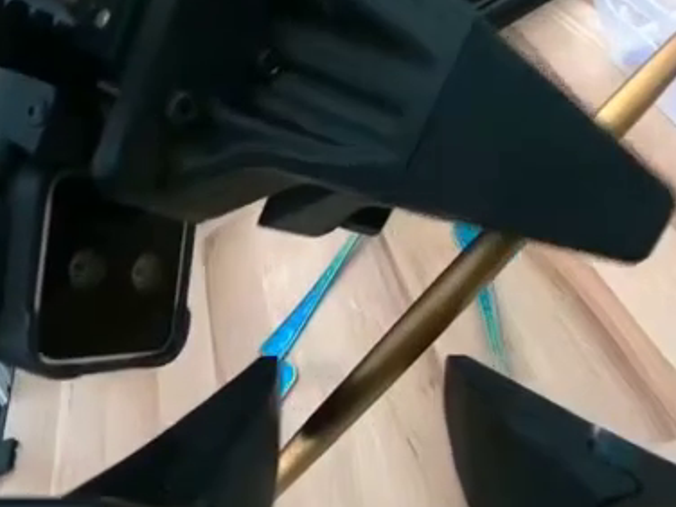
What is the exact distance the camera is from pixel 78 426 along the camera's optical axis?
1.325ft

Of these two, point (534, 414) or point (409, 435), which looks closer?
point (534, 414)

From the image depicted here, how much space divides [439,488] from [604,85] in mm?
274

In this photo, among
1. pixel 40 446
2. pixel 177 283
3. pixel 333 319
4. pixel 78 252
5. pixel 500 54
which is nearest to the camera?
pixel 500 54

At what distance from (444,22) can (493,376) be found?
0.06 m

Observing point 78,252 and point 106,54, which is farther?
point 78,252

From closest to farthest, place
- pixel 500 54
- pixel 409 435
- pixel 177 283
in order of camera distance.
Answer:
1. pixel 500 54
2. pixel 177 283
3. pixel 409 435

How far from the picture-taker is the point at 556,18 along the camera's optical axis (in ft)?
1.46

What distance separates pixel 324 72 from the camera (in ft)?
0.32

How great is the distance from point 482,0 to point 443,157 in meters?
0.44

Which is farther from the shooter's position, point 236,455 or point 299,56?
point 299,56

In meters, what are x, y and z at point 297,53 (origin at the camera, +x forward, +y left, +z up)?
(0.098, 0.007, 0.033)

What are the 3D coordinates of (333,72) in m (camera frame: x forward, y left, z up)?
(0.096, 0.001, 0.029)

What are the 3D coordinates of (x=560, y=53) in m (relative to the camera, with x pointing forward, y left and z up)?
(0.423, -0.156, 0.141)

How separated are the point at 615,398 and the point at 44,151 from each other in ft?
0.83

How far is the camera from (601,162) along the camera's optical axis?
0.09 m

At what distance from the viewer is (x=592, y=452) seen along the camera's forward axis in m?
0.07

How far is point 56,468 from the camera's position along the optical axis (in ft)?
1.27

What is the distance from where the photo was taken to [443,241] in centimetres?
36.4

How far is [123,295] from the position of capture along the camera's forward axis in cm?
12.8

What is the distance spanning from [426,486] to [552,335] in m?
0.10

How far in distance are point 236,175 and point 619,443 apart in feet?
0.23

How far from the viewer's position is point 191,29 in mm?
89
